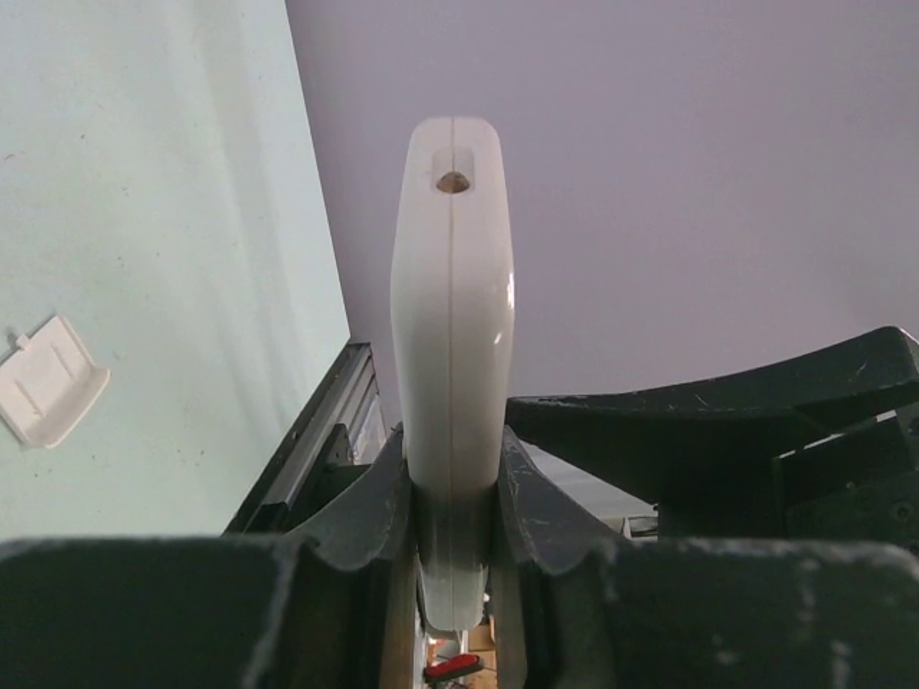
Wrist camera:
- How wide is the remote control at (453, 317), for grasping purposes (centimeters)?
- Around 1.7 cm.
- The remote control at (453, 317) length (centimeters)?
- Around 10.7 cm.
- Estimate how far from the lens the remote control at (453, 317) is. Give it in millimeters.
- Around 77 mm.
